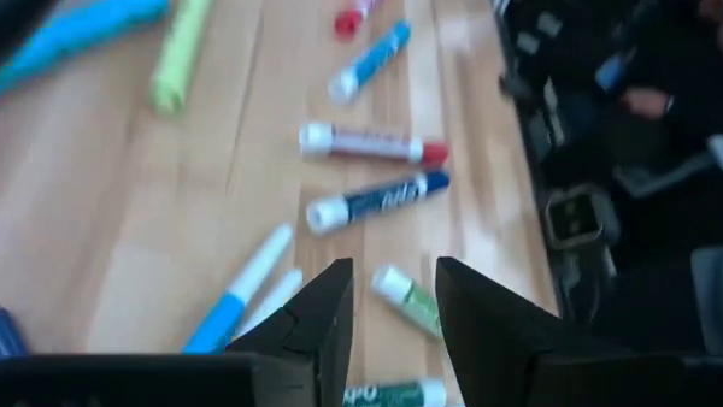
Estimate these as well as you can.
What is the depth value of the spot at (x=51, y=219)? Roughly 169 millimetres.
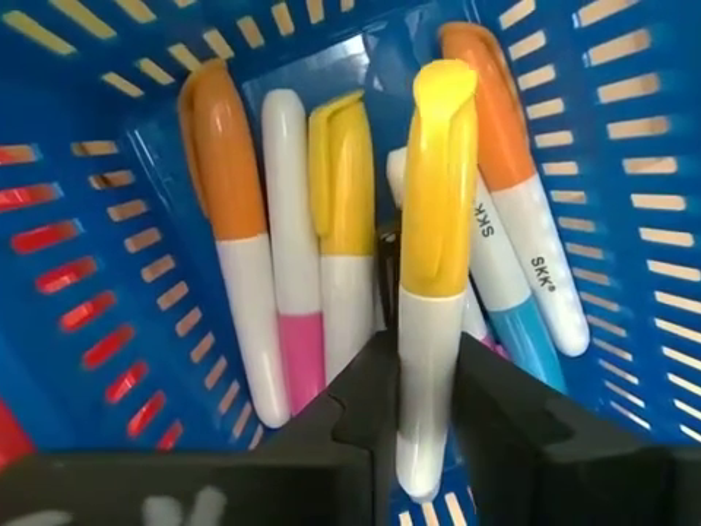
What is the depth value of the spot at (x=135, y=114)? Roughly 109 millimetres.
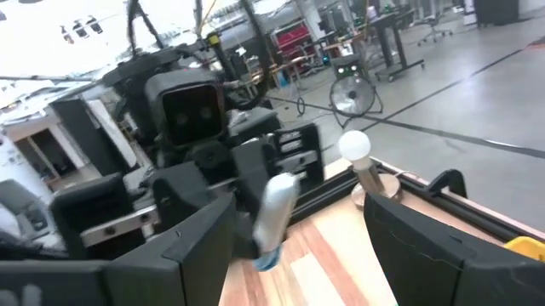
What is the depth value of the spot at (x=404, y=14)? Roughly 4436 millimetres.
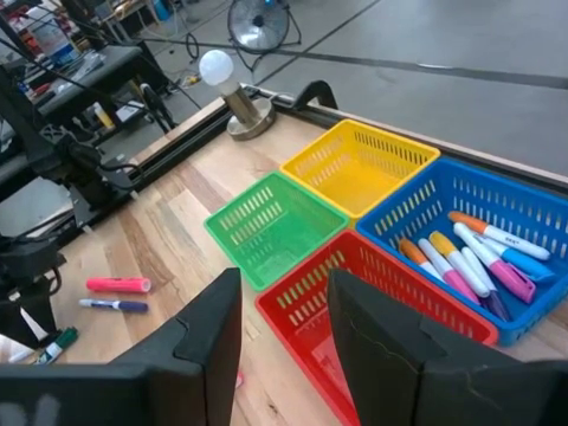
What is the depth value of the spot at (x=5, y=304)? Roughly 430 millimetres.
